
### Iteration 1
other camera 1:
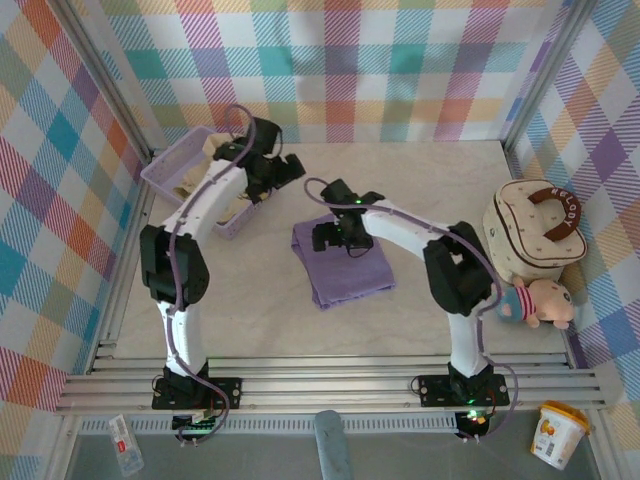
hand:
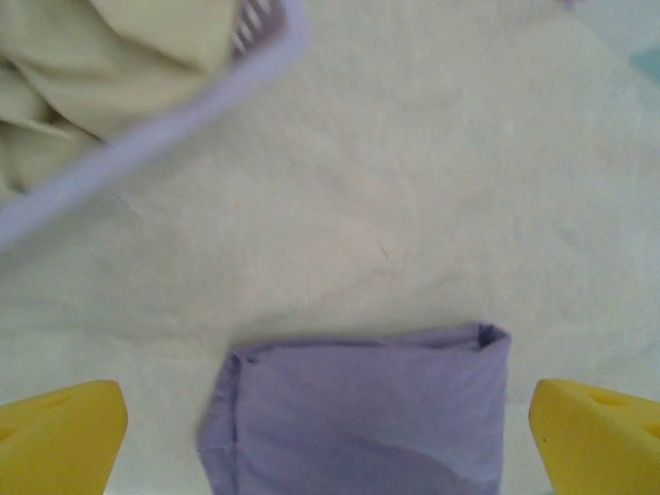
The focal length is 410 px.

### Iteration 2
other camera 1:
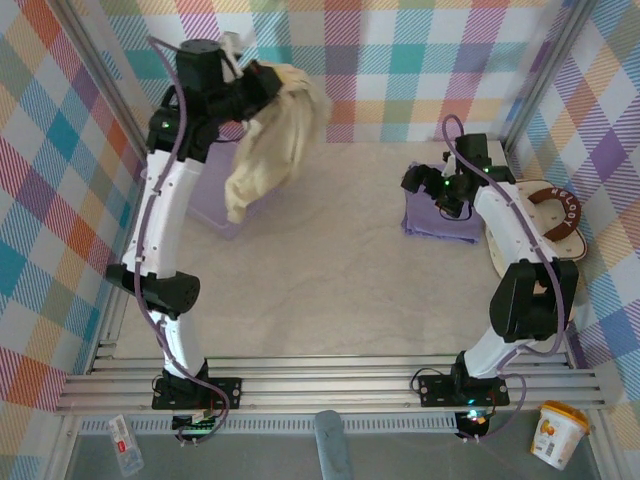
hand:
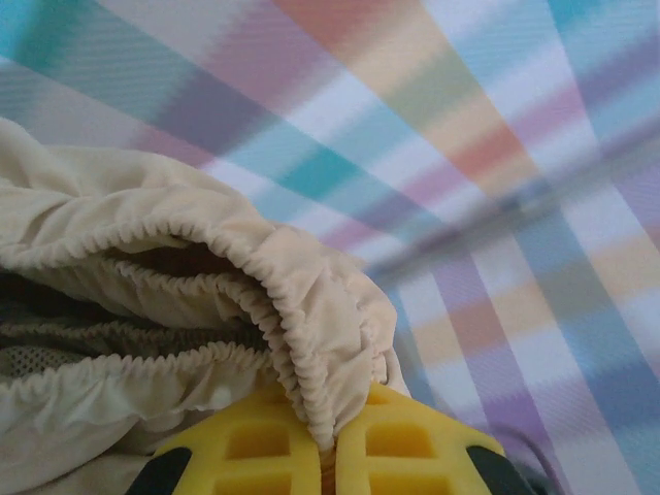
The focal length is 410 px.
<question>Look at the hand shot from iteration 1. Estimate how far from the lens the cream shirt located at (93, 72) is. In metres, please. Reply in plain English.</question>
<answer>The range from the camera to the cream shirt located at (93, 72) is 0.159 metres.</answer>
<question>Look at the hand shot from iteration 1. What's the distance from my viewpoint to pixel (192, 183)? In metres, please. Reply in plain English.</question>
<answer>Pixel (192, 183) sits 0.236 metres from the camera.</answer>
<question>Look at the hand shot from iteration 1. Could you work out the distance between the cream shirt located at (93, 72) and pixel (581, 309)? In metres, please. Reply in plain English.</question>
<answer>Measured in 3D, the distance from the cream shirt located at (93, 72) to pixel (581, 309) is 0.416 metres.</answer>
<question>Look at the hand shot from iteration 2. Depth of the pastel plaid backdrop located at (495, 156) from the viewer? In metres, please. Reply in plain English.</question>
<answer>The camera is separated from the pastel plaid backdrop located at (495, 156) by 0.597 metres.</answer>
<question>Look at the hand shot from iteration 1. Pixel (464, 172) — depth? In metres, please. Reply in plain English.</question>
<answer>Pixel (464, 172) lies at roughly 0.312 metres from the camera.</answer>
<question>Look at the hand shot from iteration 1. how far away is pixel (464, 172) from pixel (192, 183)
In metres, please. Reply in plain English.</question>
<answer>Pixel (464, 172) lies at a distance from pixel (192, 183) of about 0.201 metres.</answer>
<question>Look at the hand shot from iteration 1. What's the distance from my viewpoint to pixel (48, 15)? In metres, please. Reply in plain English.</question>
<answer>The camera sees pixel (48, 15) at a depth of 0.153 metres.</answer>
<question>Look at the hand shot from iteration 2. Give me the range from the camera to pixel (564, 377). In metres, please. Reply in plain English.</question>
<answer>Pixel (564, 377) lies at roughly 0.659 metres from the camera.</answer>
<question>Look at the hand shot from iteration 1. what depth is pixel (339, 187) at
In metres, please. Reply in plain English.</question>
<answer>The estimated depth of pixel (339, 187) from the camera is 0.272 metres.</answer>
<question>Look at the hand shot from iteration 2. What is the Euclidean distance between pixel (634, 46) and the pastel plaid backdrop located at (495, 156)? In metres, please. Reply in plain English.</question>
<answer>As the crow flies, pixel (634, 46) to the pastel plaid backdrop located at (495, 156) is 0.195 metres.</answer>
